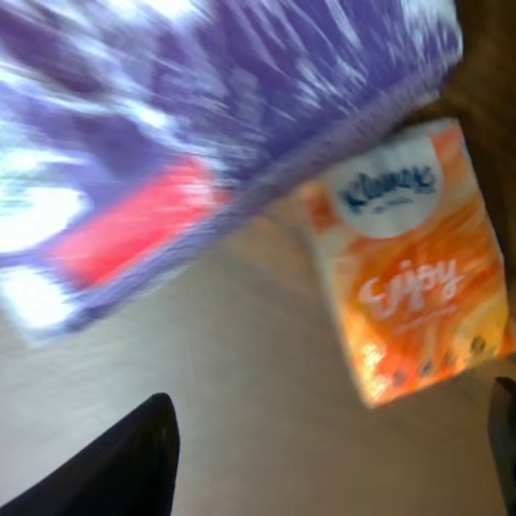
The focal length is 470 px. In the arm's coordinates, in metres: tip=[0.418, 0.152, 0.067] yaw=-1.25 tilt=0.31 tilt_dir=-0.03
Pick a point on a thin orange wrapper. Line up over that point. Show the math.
Thin orange wrapper: at (407, 252)
Where the gripper would land: (298, 328)
Offset right in the image ≈ 0.035 m
Offset up in the image ≈ 0.028 m
Image right, in the arm's axes = (cos(yaw), sin(yaw)) = (cos(-1.25), sin(-1.25)) = (0.315, -0.949)
Image up, in the arm's axes = (-sin(yaw), cos(yaw)) = (0.949, 0.315)
Move = offset right * image right + offset up * image up = 0.035 * (0.315, -0.949) + 0.028 * (0.949, 0.315) = (0.038, -0.024) m
New position = tip + move = (0.418, 0.152) + (0.038, -0.024) = (0.456, 0.128) m
Length of the move = sqrt(0.038^2 + (-0.024)^2) = 0.045 m
Lined up to begin with (within 0.02 m)? 0.045 >= 0.02, so no
